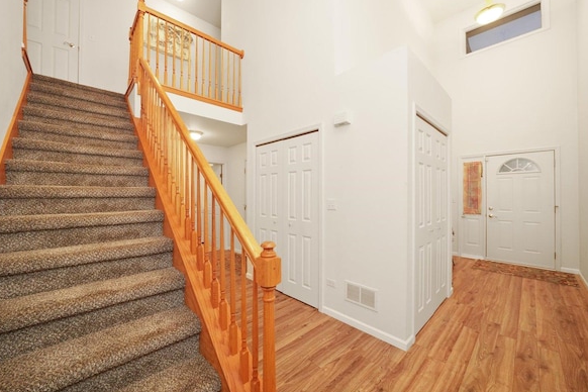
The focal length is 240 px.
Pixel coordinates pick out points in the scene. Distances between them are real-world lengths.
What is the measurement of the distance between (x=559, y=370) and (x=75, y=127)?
470cm

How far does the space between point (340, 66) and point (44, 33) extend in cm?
501

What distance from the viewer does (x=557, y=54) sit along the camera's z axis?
167 inches

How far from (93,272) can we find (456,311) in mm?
3369

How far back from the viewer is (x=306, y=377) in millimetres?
1739

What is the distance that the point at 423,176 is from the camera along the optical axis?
245 cm

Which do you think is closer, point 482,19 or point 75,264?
point 75,264

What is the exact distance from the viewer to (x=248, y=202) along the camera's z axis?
3.77m

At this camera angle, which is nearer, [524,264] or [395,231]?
[395,231]

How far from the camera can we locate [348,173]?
98.7 inches

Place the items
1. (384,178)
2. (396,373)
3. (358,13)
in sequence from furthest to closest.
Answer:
(358,13)
(384,178)
(396,373)

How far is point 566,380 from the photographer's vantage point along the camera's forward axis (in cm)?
176

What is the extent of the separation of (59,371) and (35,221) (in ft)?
3.24

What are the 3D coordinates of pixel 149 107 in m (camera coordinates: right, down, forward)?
(-1.56, -0.95, 2.57)

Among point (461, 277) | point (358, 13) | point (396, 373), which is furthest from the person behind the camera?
point (461, 277)

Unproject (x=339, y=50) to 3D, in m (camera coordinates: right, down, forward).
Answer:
(0.50, -1.61, 2.72)

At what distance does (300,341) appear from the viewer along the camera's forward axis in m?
2.15

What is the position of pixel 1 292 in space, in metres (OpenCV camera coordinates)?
(-1.51, 0.50, 1.22)

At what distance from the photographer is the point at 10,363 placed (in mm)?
1033

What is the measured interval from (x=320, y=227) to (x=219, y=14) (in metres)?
5.70

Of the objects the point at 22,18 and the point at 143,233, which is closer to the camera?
the point at 143,233

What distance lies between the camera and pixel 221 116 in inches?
146

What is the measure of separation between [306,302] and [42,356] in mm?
2272
